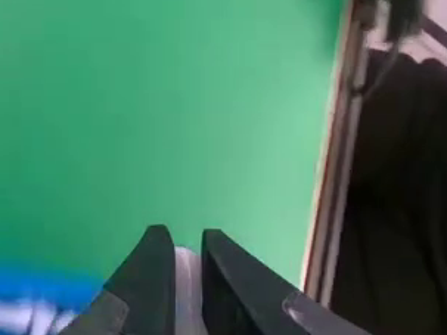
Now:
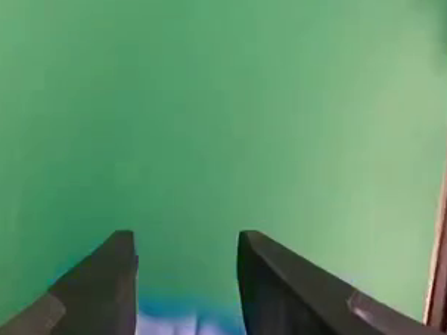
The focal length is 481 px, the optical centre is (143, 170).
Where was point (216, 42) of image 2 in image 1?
[95, 18]
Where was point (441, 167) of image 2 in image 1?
[316, 166]
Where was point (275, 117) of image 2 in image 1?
[155, 102]
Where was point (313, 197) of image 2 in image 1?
[192, 186]
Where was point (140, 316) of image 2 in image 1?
out of view
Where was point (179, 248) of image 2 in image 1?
[45, 232]
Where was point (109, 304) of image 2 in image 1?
on the gripper
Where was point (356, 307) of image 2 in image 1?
on the gripper
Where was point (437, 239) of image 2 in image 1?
[311, 236]
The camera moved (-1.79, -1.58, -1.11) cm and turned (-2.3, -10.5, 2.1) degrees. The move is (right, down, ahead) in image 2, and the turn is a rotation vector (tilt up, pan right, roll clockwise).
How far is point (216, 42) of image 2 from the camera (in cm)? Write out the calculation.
In image 1: (95, 18)
Lens distortion: small
Without the rotation = (95, 18) rotated by (2.3, 10.5, -2.1) degrees = (177, -3)
Disparity in y = -3 - 42 = -45 px
Pixels from centre = -3 - 170 = -173 px
Depth = (focal length * move down - pixels from centre * move ahead) / disparity = (481 * (-1.58) - (-173) * (-1.11)) / (-45) = (-759.98 - 192.03) / (-45) = -952.01 / (-45) = 21.2 cm
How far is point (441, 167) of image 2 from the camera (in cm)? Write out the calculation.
In image 1: (316, 166)
Lens distortion: small
Without the rotation = (316, 166) rotated by (2.3, 10.5, -2.1) degrees = (424, 137)
Disparity in y = 137 - 167 = -30 px
Pixels from centre = 137 - 170 = -33 px
Depth = (focal length * move down - pixels from centre * move ahead) / disparity = (481 * (-1.58) - (-33) * (-1.11)) / (-30) = (-759.98 - 36.63) / (-30) = -796.61 / (-30) = 26.6 cm
